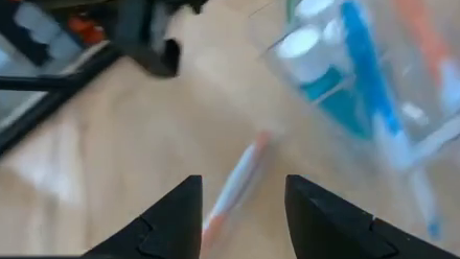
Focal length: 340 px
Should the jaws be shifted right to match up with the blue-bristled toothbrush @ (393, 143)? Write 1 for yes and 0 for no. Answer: 1
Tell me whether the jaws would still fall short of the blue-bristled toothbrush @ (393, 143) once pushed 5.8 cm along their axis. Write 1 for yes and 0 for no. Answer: 0
